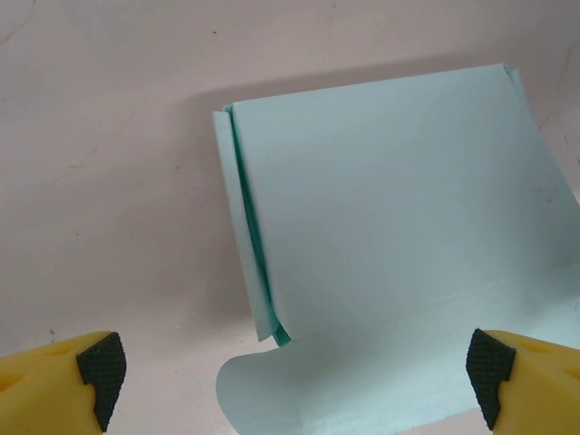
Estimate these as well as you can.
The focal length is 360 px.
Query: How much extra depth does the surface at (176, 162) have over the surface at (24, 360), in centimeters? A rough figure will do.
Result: 11
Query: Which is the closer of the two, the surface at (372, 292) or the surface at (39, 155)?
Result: surface at (372, 292)
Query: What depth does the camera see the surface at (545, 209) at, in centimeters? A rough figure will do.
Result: 16
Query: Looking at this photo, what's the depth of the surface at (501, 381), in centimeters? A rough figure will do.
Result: 8
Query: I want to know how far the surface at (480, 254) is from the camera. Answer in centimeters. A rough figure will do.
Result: 15
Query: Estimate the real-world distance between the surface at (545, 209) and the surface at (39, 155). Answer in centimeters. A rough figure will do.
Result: 24
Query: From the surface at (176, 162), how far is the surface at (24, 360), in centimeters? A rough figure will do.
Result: 13
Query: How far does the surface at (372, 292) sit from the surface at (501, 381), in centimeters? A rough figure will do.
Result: 6
